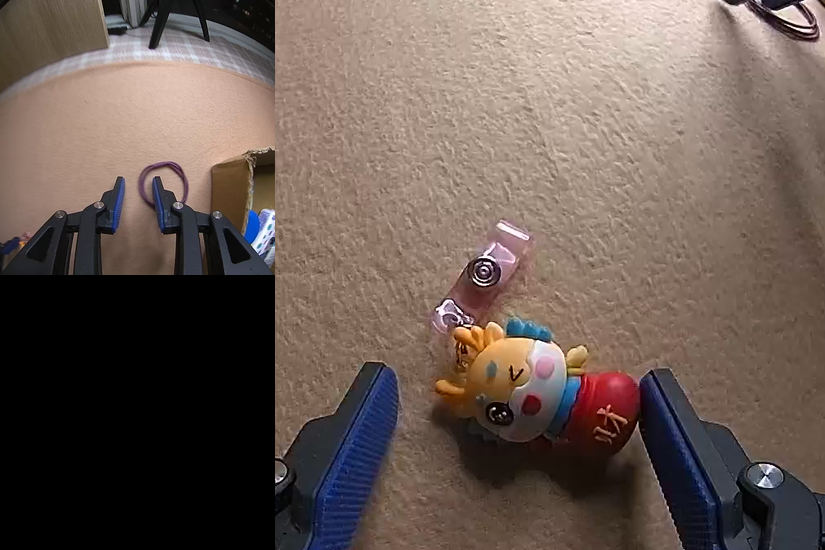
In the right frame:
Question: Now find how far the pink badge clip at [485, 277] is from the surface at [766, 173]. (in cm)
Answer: 11.9 cm

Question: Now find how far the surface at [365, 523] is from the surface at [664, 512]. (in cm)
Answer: 7.8 cm

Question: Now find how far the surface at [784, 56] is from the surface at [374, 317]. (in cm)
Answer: 22.1 cm

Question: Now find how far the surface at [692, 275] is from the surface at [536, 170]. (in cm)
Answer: 6.0 cm

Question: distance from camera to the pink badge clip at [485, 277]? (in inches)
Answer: 5.2 in

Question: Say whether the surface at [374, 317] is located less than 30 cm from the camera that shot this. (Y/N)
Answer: Y

